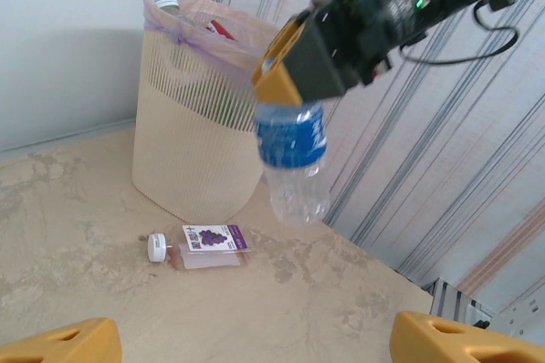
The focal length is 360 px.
Robot self-check: advance 30 cm in gripper direction; still short of the bin at (x=193, y=139)?
A) No
B) Yes

B

How far off is the blue label at (x=291, y=140) from the hand's fingertips?
A) 23.5 cm
B) 11.1 cm

A

For the bin at (x=193, y=139), what's the left/right correction for the gripper?
A) 8.0 cm to the left
B) 8.0 cm to the right

A

